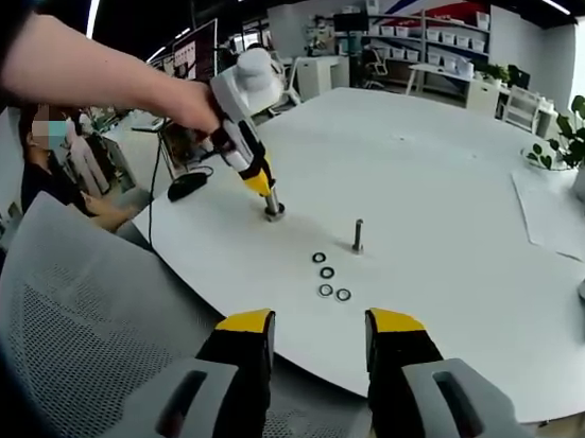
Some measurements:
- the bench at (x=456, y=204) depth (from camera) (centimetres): 34.4
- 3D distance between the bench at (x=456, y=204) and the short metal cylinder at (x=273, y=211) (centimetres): 34.7
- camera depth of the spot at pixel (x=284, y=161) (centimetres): 53.8
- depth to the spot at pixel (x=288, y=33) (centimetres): 350.7
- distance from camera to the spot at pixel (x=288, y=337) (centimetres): 24.4
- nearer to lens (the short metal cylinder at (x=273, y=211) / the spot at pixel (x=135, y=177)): short metal cylinder at (x=273, y=211)
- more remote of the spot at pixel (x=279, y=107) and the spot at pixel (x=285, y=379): spot at pixel (x=279, y=107)
